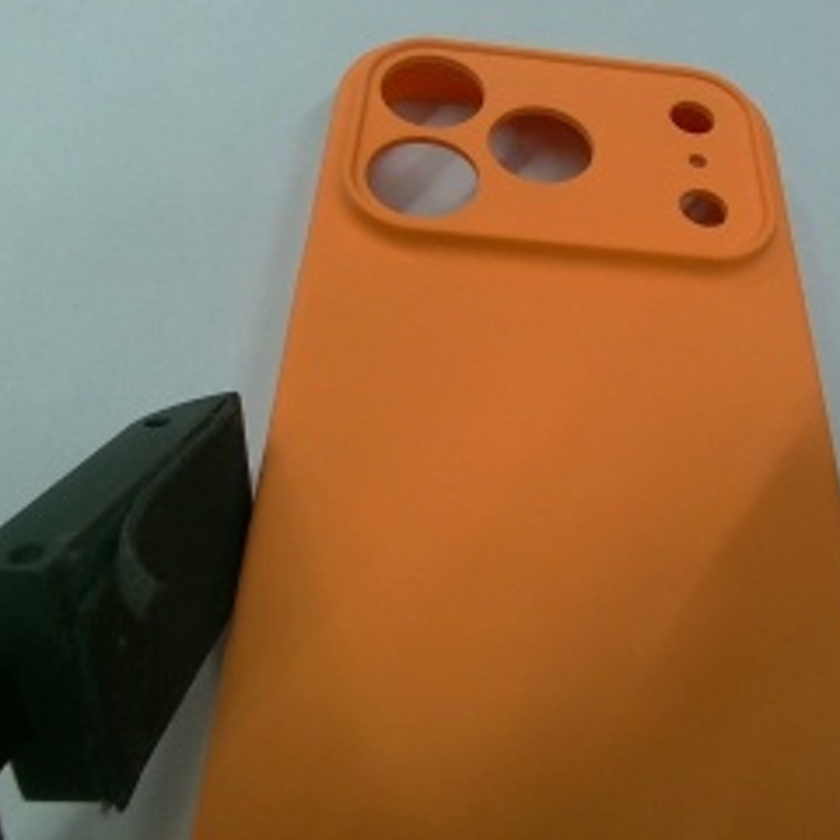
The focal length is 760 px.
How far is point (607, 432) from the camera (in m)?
0.10
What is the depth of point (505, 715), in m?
0.07
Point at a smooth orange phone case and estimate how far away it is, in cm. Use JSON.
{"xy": [547, 656], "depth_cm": 7.7}
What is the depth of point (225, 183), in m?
0.13
